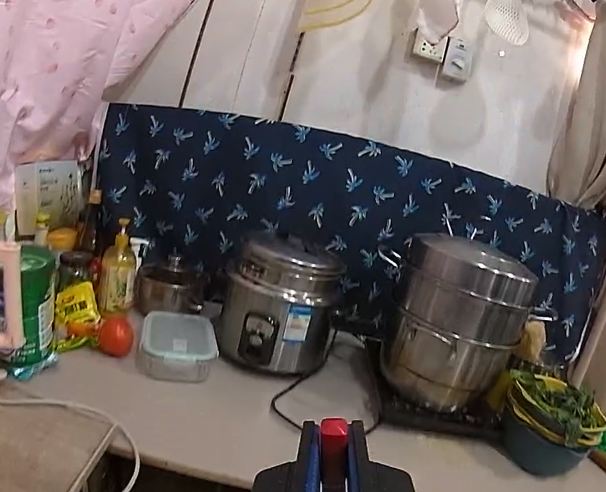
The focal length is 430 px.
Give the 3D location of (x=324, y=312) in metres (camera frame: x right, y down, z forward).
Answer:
(0.044, 0.133, 0.855)

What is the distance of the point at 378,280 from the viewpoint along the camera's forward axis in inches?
44.18

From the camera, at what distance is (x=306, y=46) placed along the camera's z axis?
1104 millimetres

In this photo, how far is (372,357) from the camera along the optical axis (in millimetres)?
975

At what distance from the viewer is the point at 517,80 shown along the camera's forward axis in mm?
1103

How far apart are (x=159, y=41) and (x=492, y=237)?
1.087 metres

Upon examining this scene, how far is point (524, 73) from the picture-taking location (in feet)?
3.609

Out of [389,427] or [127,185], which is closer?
[389,427]

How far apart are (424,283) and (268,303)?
0.297 metres

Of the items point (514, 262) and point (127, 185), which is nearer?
point (514, 262)

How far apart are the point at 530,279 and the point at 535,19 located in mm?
907

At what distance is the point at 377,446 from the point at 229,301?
0.407 metres

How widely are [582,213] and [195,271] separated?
3.521 feet

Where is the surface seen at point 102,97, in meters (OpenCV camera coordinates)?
(-0.517, -0.404, 0.977)

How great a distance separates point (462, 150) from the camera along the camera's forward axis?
1146 millimetres

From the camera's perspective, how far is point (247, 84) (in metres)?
1.125

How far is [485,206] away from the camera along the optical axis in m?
1.050

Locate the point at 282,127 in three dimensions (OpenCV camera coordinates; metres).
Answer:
(-0.053, -0.295, 1.034)

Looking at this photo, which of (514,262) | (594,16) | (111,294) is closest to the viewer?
(514,262)

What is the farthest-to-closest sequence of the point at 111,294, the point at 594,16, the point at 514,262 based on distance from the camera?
1. the point at 594,16
2. the point at 111,294
3. the point at 514,262

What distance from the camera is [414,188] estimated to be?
1048 mm

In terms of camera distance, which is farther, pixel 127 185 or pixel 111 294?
pixel 127 185

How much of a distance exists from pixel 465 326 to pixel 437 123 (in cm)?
65.2
